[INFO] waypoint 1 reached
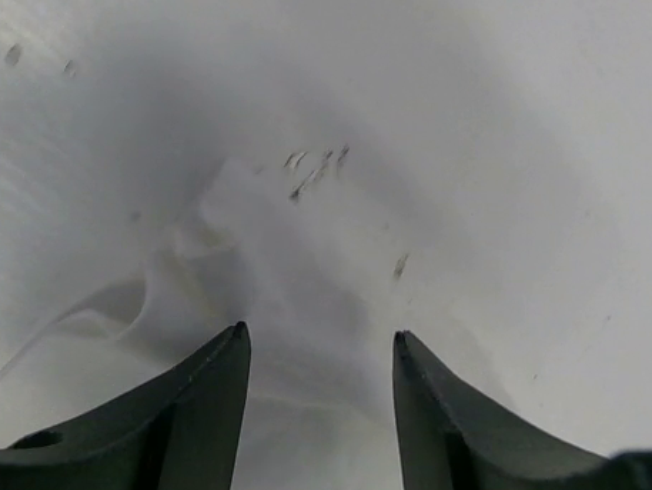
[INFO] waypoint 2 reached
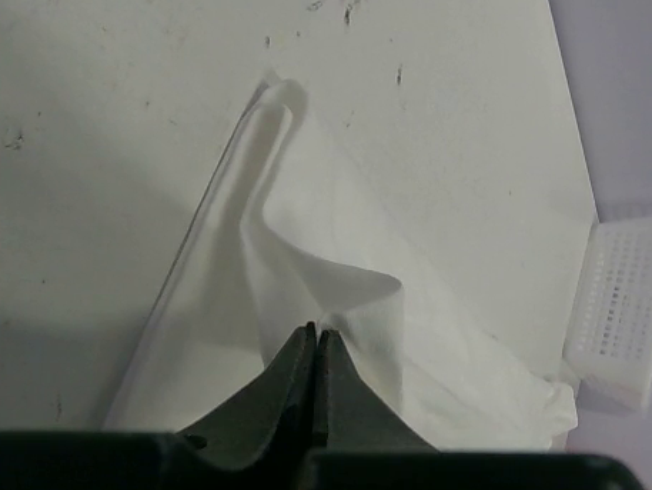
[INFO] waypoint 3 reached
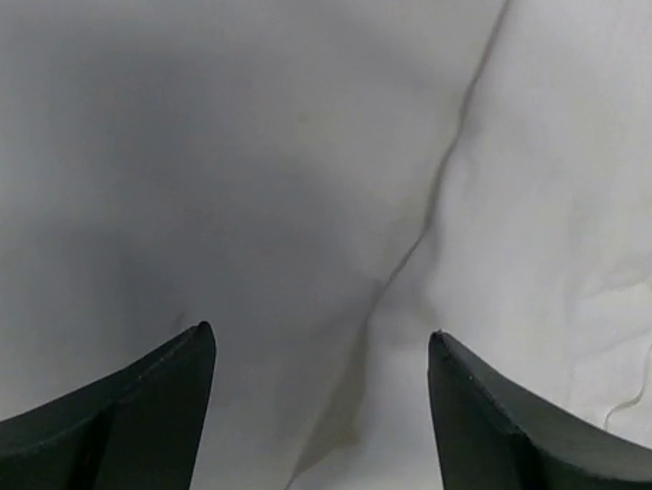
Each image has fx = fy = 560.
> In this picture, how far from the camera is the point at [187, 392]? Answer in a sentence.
The point at [187, 392] appears at a camera distance of 12.5 cm.
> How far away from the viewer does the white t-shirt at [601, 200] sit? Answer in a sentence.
The white t-shirt at [601, 200] has a depth from the camera of 21.3 cm.
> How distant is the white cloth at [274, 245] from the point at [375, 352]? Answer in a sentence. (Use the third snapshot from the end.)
Measured point to point, the point at [375, 352] and the white cloth at [274, 245] are 5.7 cm apart.
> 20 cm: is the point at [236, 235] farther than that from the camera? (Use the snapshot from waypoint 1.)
No
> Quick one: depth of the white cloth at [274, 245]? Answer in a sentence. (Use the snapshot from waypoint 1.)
Along the camera's viewing axis, the white cloth at [274, 245] is 17.8 cm out.
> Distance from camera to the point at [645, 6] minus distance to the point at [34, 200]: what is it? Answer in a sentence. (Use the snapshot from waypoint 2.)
The point at [645, 6] sits deeper in the scene than the point at [34, 200], by 28.1 cm.
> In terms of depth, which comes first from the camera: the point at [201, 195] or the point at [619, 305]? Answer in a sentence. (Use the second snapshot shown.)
Depth-wise, of the point at [201, 195] and the point at [619, 305], the nearer is the point at [201, 195].
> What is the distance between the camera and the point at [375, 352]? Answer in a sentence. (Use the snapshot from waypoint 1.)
From where the picture was taken, the point at [375, 352] is about 20.2 cm away.
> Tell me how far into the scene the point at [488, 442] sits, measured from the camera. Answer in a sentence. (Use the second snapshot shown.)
The point at [488, 442] is at a depth of 42.9 cm.
